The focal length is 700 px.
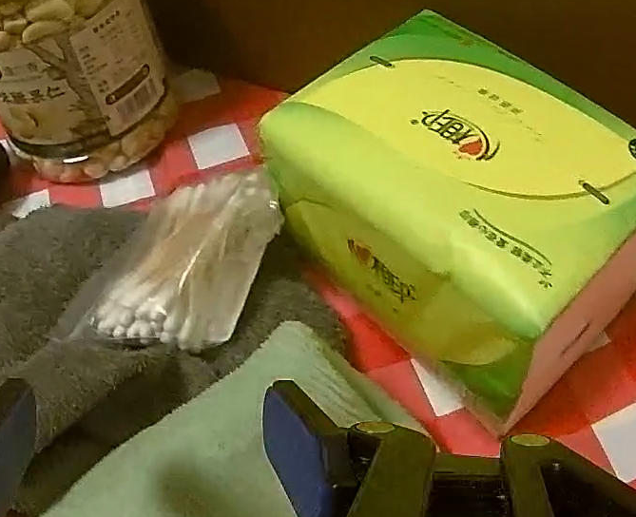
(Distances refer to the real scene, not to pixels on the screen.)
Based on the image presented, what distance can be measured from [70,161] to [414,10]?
0.186 meters

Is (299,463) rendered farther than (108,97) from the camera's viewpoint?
No

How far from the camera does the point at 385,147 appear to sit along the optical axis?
23.6 cm

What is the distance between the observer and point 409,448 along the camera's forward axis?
0.096 metres

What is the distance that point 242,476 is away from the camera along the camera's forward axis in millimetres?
202

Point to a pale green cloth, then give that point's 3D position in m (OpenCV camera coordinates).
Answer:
(197,501), at (-0.033, 0.071, 0.199)

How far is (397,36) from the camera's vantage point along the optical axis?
0.276m

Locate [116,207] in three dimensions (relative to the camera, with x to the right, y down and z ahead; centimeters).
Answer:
(-10.1, -2.6, 34.9)

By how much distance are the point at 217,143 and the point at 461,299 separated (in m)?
0.191

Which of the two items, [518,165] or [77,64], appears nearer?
[518,165]

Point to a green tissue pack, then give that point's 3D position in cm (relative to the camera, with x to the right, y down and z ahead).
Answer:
[463, 216], at (4.5, -1.2, 21.5)

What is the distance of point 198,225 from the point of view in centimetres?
27.2

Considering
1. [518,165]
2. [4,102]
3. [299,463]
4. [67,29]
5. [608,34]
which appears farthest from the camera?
[4,102]

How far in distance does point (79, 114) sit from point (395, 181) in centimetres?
17.3

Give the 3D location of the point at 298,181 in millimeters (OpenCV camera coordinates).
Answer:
(-7, -28, 258)

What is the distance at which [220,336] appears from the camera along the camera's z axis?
26.2 cm

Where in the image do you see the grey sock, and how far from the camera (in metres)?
(34, 292), 0.273 metres

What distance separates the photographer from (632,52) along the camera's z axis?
0.838ft

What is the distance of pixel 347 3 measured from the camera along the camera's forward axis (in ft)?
1.023

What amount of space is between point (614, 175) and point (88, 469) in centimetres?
19.4
